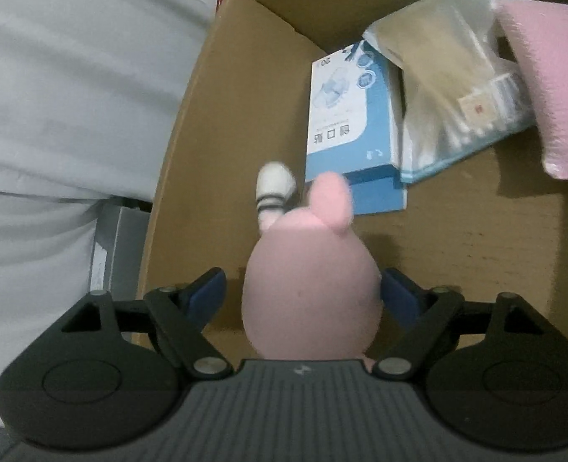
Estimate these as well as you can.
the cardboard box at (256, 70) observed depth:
19.3 centimetres
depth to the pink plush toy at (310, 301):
11.3 centimetres
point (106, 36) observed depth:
79.4 centimetres
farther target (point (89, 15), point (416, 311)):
point (89, 15)
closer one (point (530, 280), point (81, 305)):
point (81, 305)
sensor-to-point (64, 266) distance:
95.7 centimetres
